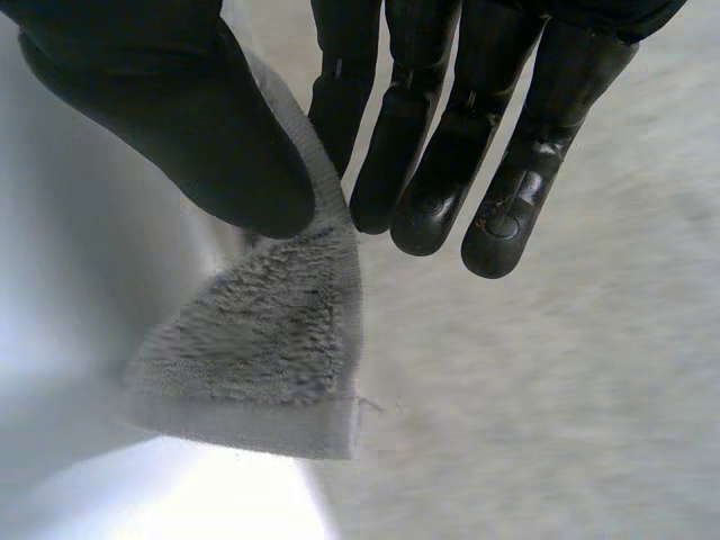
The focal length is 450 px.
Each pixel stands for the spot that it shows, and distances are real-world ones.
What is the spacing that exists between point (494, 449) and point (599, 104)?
1.452 ft

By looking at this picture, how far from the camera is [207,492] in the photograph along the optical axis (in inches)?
17.32

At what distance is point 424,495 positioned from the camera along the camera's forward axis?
0.554 metres

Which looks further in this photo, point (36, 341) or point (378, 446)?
point (378, 446)

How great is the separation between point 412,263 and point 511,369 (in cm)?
17.9

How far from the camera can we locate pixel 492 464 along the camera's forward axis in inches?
21.19

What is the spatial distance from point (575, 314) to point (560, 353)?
5.0 cm

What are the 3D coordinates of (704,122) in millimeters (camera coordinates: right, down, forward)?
(407, -169, 513)

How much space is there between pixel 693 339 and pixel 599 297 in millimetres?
108

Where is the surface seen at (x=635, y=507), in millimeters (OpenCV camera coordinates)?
(317, 275, 498)

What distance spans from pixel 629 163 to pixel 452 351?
1.022ft

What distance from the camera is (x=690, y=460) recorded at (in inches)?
19.28

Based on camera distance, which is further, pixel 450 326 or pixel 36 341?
pixel 450 326

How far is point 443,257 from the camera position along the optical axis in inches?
22.54

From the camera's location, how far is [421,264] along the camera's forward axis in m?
0.579

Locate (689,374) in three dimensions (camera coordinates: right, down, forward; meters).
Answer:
(0.377, 0.122, 0.497)

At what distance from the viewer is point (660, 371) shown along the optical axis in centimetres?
50.3

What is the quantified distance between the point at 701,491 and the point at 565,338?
212 millimetres

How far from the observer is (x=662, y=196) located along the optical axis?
1.697 feet

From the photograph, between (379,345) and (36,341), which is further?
(379,345)

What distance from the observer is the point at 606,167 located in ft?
1.752
